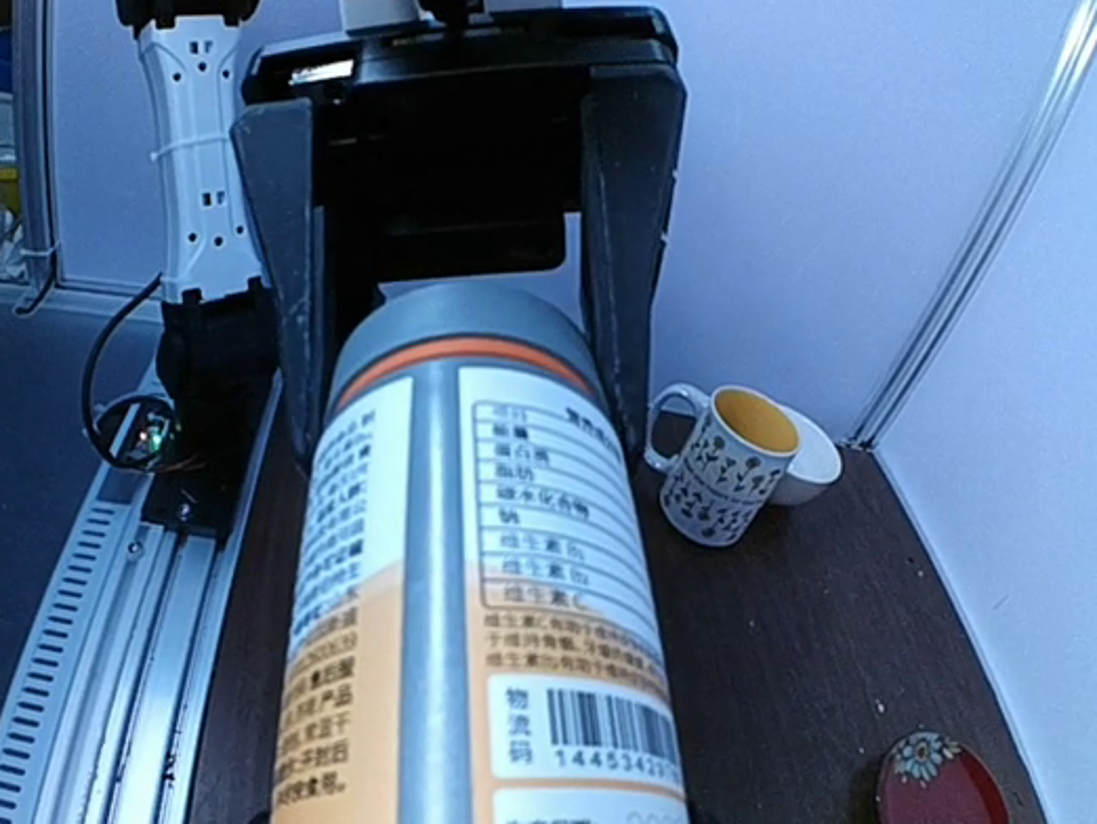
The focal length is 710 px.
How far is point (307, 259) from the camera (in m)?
0.129
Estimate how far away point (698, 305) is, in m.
0.733
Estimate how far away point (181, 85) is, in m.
0.384
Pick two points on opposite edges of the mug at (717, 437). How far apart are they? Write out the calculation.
Physical size ≈ 13.2 cm
Edges: (666, 515), (749, 391)
Size in the image = √((749 - 666)² + (515 - 391)²) = 149 px
